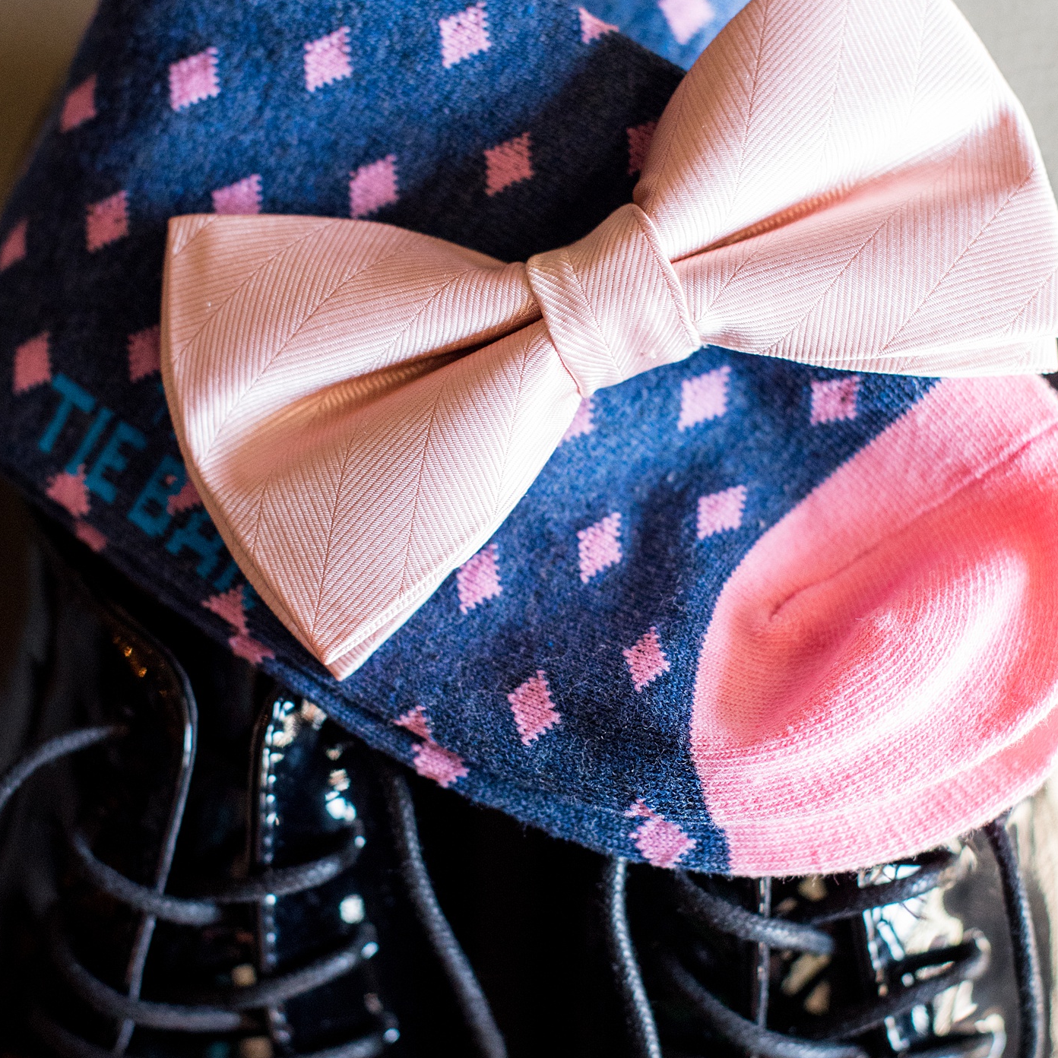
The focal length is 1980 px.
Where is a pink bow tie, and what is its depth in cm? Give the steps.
Position in the image: (713, 246)
Edge pixels: (193, 478), (1015, 106)
Size in the image = sqrt((1015 - 193)**2 + (478 - 106)**2) = 902 px
Physical size ~ 11.0 cm
Depth = focal length * physical size / size in the image = 1980 * 11.0 / 902 = 24.1 cm
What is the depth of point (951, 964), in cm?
28.7
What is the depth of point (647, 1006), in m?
0.279
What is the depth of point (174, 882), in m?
0.288
